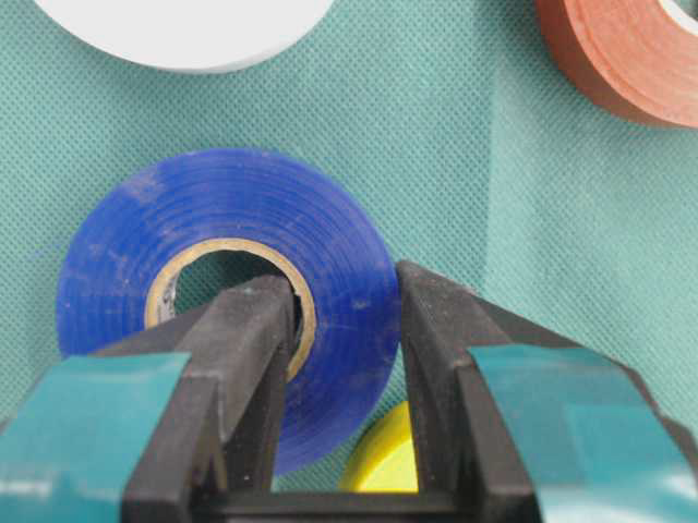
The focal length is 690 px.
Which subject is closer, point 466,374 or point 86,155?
point 466,374

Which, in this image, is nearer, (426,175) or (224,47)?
(224,47)

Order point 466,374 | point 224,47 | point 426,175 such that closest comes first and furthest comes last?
point 466,374 < point 224,47 < point 426,175

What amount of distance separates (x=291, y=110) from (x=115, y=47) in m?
0.043

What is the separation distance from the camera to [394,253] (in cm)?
17.4

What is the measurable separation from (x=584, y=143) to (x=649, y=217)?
26 mm

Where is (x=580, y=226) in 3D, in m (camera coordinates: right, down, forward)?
(0.061, -0.008, 0.175)

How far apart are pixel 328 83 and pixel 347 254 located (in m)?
0.044

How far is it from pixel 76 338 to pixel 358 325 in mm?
63

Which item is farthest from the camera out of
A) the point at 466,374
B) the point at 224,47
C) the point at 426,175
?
the point at 426,175

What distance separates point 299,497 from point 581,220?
0.126m

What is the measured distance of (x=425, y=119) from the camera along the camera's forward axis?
16.9cm

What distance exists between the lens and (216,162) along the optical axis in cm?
14.9

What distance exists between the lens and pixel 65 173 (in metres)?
0.167

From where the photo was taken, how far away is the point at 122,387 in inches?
3.13

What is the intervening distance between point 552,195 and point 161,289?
97mm

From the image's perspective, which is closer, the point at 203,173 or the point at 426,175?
the point at 203,173

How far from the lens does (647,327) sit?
18.0 cm

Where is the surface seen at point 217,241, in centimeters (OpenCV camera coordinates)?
(-2.7, -0.3, 15.3)

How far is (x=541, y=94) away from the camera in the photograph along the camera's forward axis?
0.170 m

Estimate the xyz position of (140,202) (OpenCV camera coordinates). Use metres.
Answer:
(-0.043, -0.012, 0.150)

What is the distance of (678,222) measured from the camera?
0.578ft

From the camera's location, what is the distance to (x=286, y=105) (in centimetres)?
16.7
